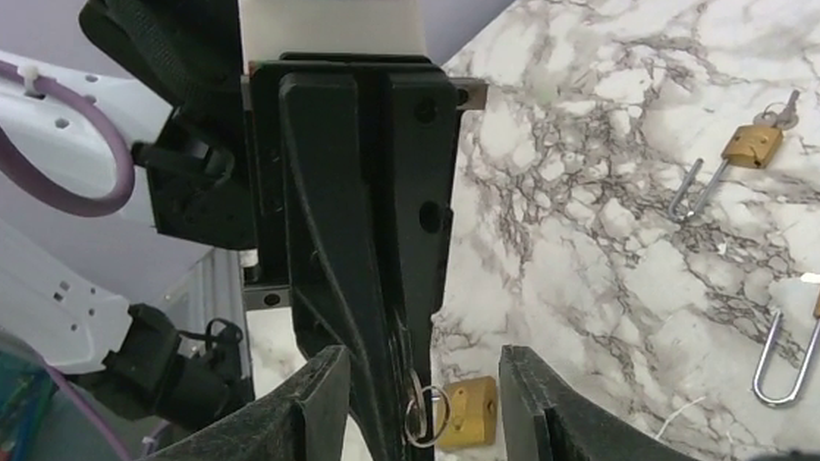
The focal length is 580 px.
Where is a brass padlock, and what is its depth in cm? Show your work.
Position in the image: (473, 398)
Edges: (467, 380), (467, 447)
Apparent size = 447 - 380 = 67 px
True size ≈ 4.6 cm
Distance from the camera = focal length · true size / apparent size = 580 · 4.6 / 67 = 39.8 cm
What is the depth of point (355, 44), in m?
0.178
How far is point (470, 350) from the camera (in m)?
0.442
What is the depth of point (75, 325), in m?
0.450
